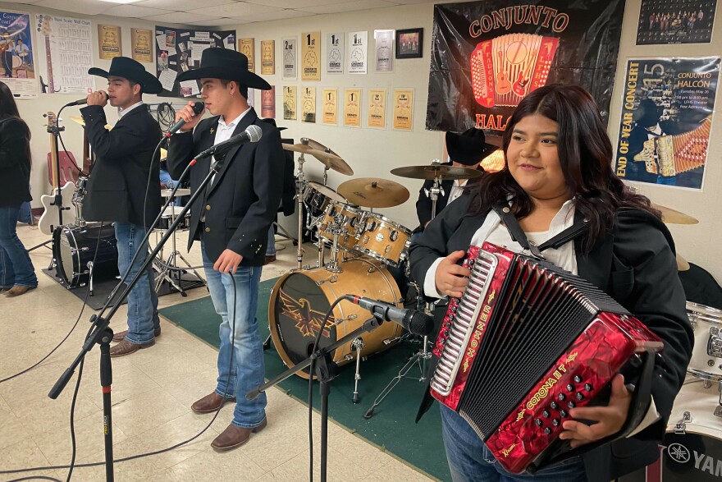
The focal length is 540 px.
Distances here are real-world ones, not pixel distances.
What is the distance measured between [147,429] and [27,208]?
15.1 ft

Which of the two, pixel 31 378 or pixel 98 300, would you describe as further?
pixel 98 300

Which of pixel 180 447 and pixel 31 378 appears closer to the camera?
pixel 180 447

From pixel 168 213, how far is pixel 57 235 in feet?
2.97

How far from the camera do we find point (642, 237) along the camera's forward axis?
1.11 metres

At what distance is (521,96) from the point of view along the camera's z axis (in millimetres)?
4215

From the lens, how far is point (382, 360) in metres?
3.45

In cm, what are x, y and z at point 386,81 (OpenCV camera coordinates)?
(24, -150, 511)

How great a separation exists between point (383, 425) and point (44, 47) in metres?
5.76

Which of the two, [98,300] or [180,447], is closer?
[180,447]

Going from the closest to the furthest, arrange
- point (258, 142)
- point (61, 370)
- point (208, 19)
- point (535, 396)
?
point (535, 396) < point (258, 142) < point (61, 370) < point (208, 19)

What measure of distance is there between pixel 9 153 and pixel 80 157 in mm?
2846

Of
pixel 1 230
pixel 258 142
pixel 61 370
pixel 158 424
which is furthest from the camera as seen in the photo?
pixel 1 230

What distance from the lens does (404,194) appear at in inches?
144

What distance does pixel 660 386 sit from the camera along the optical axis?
40.6 inches

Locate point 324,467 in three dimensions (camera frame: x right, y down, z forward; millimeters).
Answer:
(-95, 592, 1415)

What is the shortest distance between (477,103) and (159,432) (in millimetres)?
3375

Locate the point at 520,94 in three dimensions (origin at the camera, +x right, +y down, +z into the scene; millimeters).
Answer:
(1231, -1127, 4176)

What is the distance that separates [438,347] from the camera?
1205 mm

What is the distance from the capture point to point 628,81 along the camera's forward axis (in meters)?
3.63

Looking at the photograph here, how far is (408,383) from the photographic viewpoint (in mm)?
3164

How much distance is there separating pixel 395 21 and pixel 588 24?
5.89 ft

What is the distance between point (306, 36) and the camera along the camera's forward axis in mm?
5754
